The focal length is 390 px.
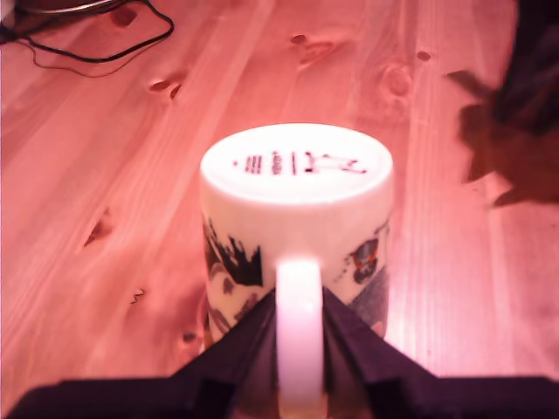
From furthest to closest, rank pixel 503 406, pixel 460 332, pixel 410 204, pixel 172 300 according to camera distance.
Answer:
pixel 410 204
pixel 172 300
pixel 460 332
pixel 503 406

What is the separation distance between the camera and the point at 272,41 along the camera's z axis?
0.369 m

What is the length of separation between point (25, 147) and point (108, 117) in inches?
2.61

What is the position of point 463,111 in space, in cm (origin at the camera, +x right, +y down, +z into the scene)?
(12.7, -7.8, 29.1)

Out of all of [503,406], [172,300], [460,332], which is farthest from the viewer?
[172,300]

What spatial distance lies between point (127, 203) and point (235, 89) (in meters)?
0.134

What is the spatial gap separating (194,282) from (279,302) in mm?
125

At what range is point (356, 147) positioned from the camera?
135 mm

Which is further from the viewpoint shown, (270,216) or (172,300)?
(172,300)

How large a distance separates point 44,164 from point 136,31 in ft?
0.600

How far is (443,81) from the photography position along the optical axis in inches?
12.31

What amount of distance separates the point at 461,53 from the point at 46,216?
0.342 m

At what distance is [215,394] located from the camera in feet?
0.214

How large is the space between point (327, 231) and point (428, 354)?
113mm

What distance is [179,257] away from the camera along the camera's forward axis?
0.239 m

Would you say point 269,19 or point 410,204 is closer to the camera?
point 410,204

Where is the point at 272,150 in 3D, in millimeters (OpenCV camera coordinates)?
(-6, -23, 136)

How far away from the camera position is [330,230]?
117 mm

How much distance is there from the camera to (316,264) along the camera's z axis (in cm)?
12.2

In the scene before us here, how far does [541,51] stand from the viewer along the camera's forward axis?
0.223 meters

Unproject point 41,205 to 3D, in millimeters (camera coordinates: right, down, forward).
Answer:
(-170, -8, 273)

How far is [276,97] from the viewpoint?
0.321 meters

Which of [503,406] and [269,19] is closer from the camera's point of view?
[503,406]
